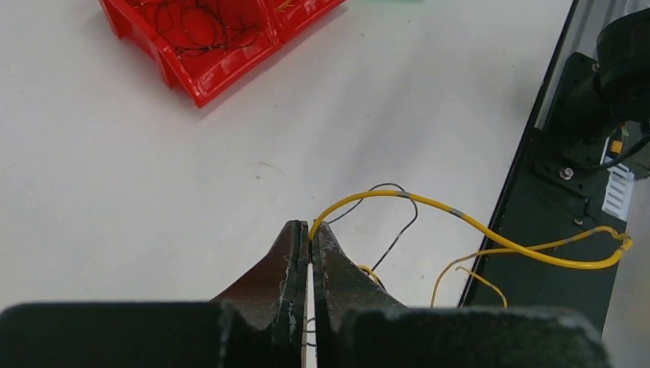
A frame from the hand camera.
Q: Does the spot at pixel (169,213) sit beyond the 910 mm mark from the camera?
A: No
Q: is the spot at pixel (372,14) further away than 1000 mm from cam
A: No
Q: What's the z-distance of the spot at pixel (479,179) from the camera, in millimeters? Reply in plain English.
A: In this image, the depth of the spot at pixel (479,179) is roughly 458 mm.
